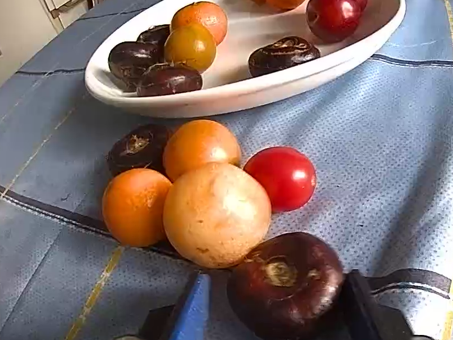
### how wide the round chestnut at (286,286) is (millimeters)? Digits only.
40

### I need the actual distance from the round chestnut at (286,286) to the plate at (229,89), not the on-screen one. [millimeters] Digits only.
98

